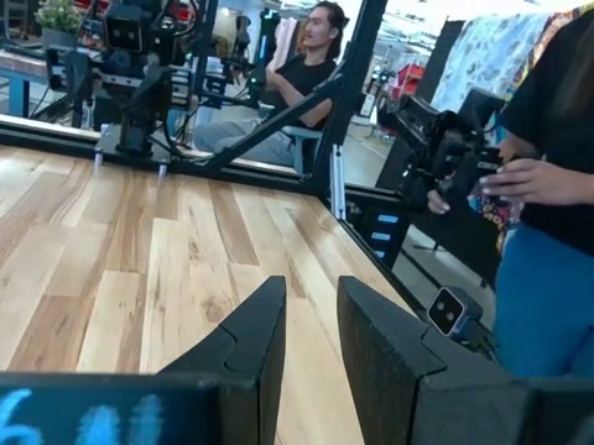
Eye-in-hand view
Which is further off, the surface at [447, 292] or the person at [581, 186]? The person at [581, 186] is the more distant one.
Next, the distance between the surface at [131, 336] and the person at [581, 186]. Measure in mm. roughly 644mm
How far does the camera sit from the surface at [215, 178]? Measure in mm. Maybe 757mm.
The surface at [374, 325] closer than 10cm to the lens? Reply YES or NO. YES
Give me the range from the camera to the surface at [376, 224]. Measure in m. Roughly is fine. Depth: 0.89m.
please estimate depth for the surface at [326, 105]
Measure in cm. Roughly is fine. It's roughly 88cm from the lens.
